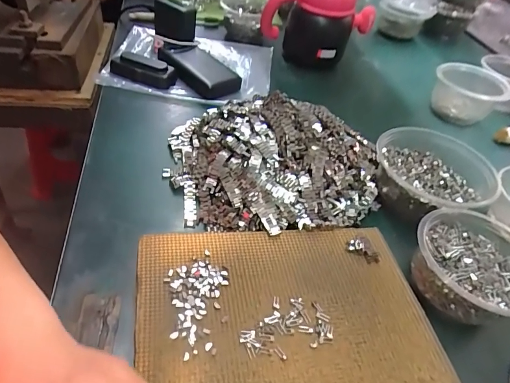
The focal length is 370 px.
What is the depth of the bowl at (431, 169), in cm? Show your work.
Edges: (377, 180), (500, 180)
Physical size: about 14.9 cm
Apparent size = 500 - 377 = 123 px
Distance from the camera = focal length * physical size / apparent size = 370 * 14.9 / 123 = 44.8 cm
